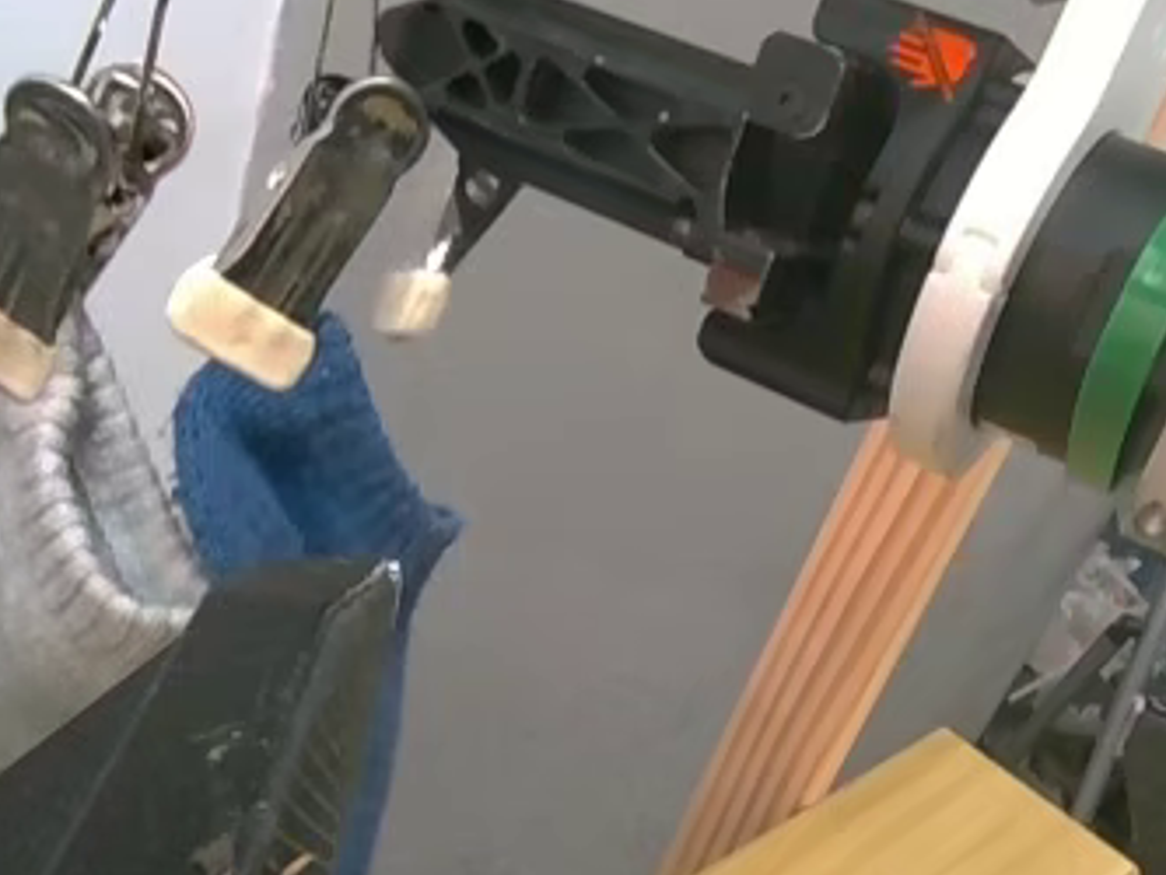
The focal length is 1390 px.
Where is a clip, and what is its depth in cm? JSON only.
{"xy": [299, 267], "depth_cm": 18.9}
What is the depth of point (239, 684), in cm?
7.4
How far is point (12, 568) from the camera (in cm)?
19.6
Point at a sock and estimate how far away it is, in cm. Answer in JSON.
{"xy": [1, 600], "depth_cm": 19.9}
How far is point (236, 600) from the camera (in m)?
0.082
